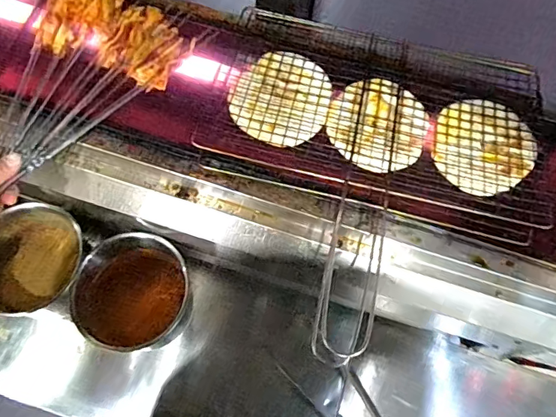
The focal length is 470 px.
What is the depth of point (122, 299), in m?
0.618
